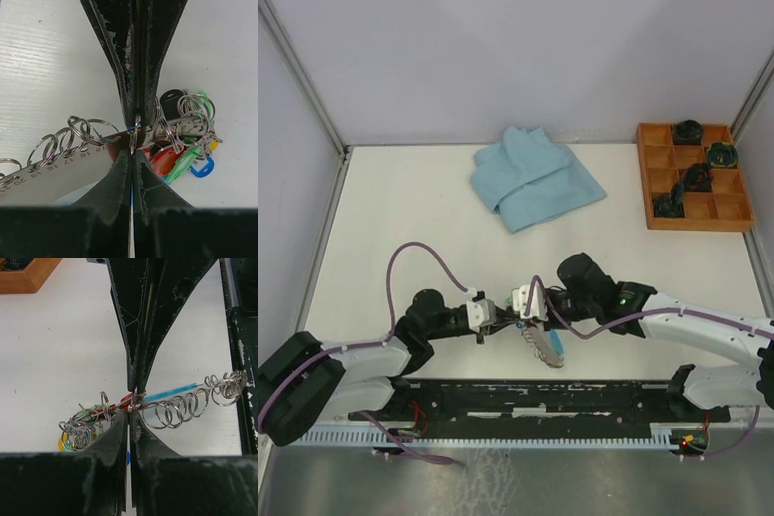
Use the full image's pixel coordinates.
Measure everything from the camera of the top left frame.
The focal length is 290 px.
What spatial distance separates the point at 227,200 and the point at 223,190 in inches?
0.41

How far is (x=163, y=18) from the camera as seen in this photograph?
0.104 m

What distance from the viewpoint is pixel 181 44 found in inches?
10.51

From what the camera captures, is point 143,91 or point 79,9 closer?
point 143,91

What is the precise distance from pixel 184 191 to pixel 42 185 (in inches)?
5.58

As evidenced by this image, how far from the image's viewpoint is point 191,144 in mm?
200

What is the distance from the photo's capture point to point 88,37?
0.250 meters

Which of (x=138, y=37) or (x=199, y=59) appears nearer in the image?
(x=138, y=37)

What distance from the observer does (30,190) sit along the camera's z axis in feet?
0.558

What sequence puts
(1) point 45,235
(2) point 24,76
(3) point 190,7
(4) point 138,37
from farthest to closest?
(3) point 190,7
(2) point 24,76
(4) point 138,37
(1) point 45,235

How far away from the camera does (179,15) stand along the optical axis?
106mm

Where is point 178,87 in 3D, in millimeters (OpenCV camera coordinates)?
(46, -39, 266)

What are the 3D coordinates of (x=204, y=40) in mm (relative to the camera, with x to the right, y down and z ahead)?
(72, -86, 272)

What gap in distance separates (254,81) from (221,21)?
6.8 cm

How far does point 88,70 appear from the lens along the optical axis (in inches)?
9.82

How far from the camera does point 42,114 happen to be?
0.794ft

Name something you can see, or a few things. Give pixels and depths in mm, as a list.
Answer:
- keys (187, 144): 197 mm

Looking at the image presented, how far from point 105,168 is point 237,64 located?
0.178 meters
